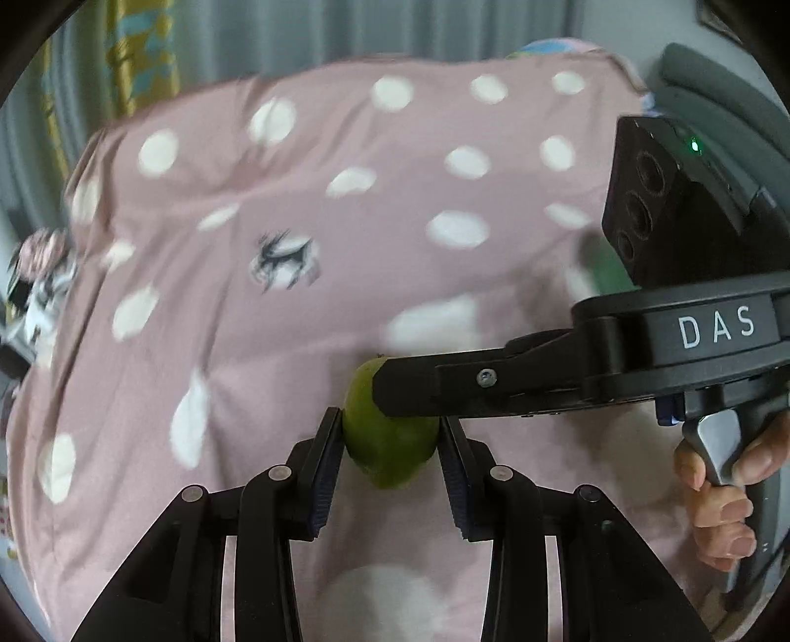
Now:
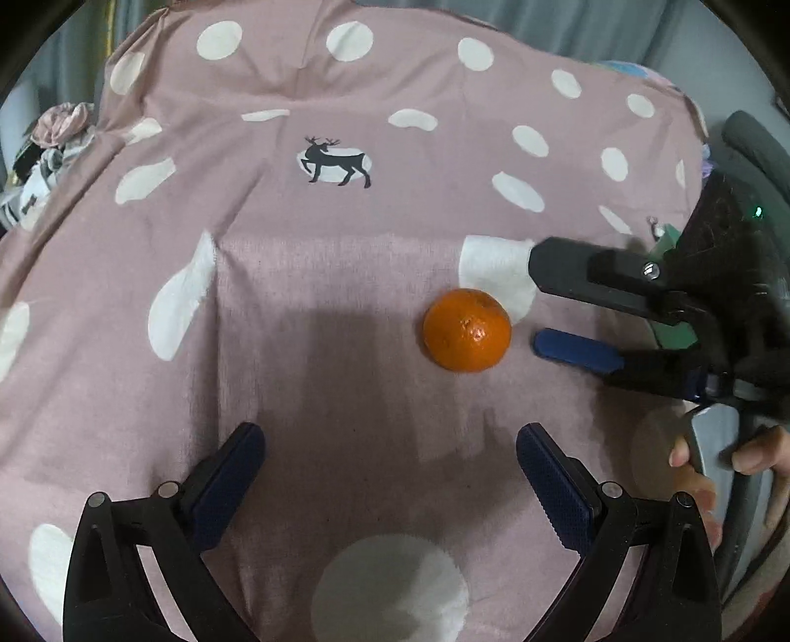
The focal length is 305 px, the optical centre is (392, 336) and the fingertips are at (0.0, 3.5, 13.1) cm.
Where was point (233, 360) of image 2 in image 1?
[238, 466]
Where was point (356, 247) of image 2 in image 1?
[311, 351]
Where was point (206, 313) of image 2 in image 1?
[212, 435]
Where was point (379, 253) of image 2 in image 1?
[330, 353]
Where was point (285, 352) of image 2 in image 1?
[273, 451]
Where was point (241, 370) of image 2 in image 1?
[245, 472]
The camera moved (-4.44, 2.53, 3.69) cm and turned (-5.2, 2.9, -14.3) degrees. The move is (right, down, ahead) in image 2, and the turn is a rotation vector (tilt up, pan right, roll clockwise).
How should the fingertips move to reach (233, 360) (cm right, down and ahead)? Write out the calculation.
In image 1: (238, 466)
Lens distortion: too large to triangulate
Depth: about 11.4 cm
Right of the camera: about -6.6 cm
Down from the camera: about 1.0 cm
Offset = (right, down, depth) - fingertips = (-6.6, 1.0, 11.4) - (0.0, 3.5, 13.1) = (-6.6, -2.5, -1.7) cm
Would closing now pinch that exact spot? no
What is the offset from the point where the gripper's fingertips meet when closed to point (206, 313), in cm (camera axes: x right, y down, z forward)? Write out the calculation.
In image 1: (212, 435)
Lens distortion: too large to triangulate
Depth: about 11.2 cm
Right of the camera: about -7.9 cm
Down from the camera: about -1.0 cm
Offset = (right, down, depth) - fingertips = (-7.9, -1.0, 11.2) - (0.0, 3.5, 13.1) = (-7.9, -4.5, -1.9) cm
Would closing now pinch that exact spot? no
